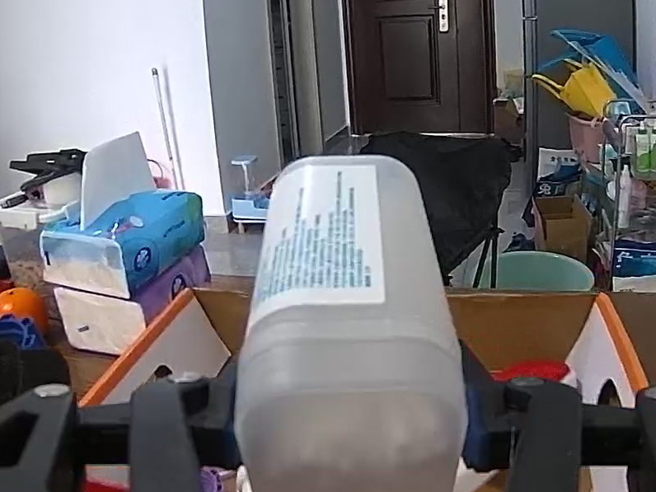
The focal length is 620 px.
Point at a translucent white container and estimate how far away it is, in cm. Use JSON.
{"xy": [352, 418], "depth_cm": 9.2}
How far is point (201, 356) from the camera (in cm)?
46.5
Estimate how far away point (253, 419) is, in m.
0.092
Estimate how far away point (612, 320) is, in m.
0.393
